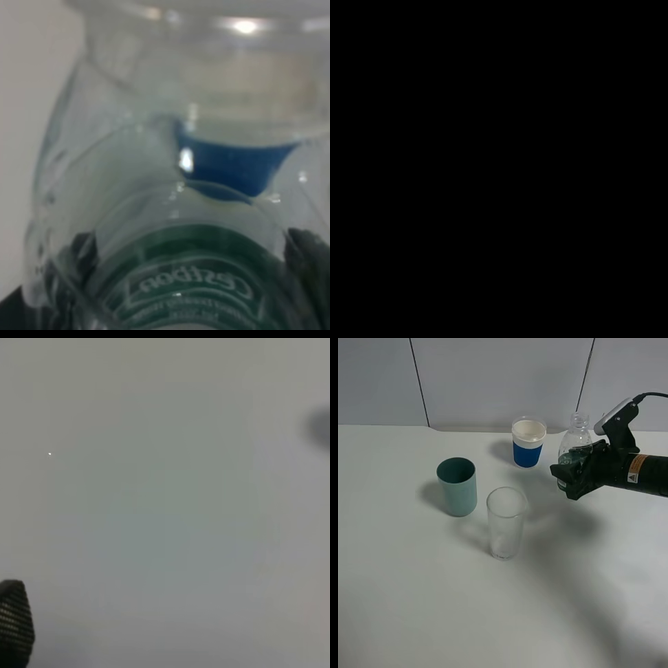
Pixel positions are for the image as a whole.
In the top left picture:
Need the farther of the surface at x=5, y=251 and the surface at x=65, y=16 from the camera. Answer in a sentence.
From the camera's viewpoint, the farther of the surface at x=5, y=251 and the surface at x=65, y=16 is the surface at x=65, y=16.

How much distance separates the camera from the surface at x=15, y=211 (millimeters)? Answer in a sentence.
From where the picture was taken, the surface at x=15, y=211 is about 243 mm away.

What is the direct line distance between the surface at x=65, y=16 and the surface at x=5, y=210 (millimeters)? Answer in a sentence.
From the surface at x=65, y=16 to the surface at x=5, y=210 it is 225 mm.

700 mm — is the surface at x=43, y=23 closer than that to the camera?
Yes

distance camera the surface at x=72, y=18
Answer in millimeters. Answer in a sentence.
Along the camera's viewing axis, the surface at x=72, y=18 is 395 mm out.

